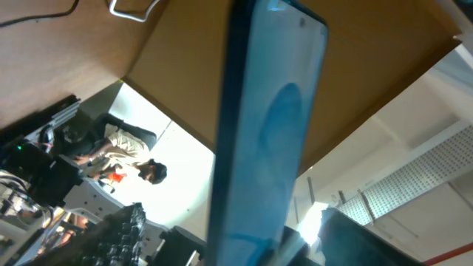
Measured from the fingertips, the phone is 7.2 centimeters away.
